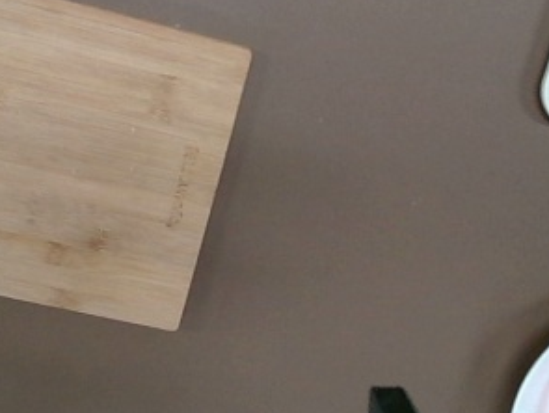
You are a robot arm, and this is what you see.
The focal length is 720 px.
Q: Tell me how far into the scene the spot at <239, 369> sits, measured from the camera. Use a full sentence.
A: The spot at <239, 369> lies at roughly 63.0 cm from the camera.
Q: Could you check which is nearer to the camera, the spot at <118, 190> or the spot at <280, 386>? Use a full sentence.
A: Checking the spot at <118, 190> against the spot at <280, 386>, the one with less depth is the spot at <118, 190>.
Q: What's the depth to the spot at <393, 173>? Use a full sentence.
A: Relative to the camera, the spot at <393, 173> sits at a depth of 60.3 cm.
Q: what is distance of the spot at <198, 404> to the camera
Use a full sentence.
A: The spot at <198, 404> lies at roughly 63.3 cm from the camera.
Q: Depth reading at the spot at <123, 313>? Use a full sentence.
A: Relative to the camera, the spot at <123, 313> sits at a depth of 58.7 cm.
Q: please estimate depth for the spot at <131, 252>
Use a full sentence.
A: The spot at <131, 252> appears at a camera distance of 57.3 cm.
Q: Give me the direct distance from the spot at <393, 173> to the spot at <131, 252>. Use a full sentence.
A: In the real scene, the spot at <393, 173> and the spot at <131, 252> are separated by 22.2 cm, point to point.
